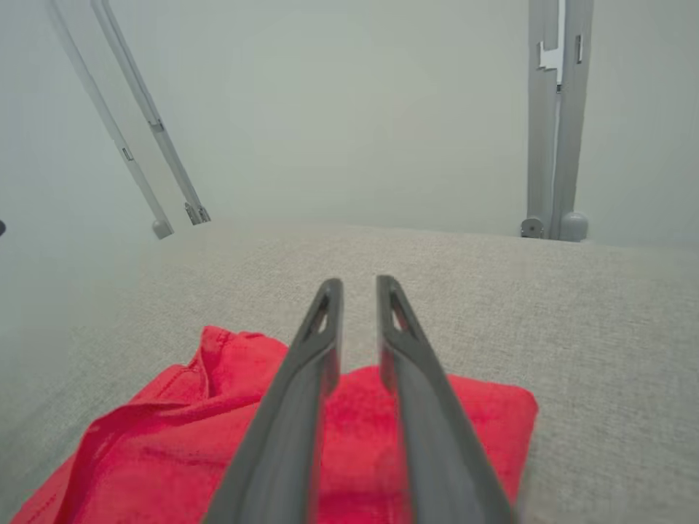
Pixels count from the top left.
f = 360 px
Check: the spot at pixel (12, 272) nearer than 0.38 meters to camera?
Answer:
no
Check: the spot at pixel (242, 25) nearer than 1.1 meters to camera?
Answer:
yes
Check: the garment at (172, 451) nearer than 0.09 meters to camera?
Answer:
no
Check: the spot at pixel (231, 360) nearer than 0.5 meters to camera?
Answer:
yes
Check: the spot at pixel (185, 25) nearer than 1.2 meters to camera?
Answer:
yes
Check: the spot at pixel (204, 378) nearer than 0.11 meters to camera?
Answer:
no
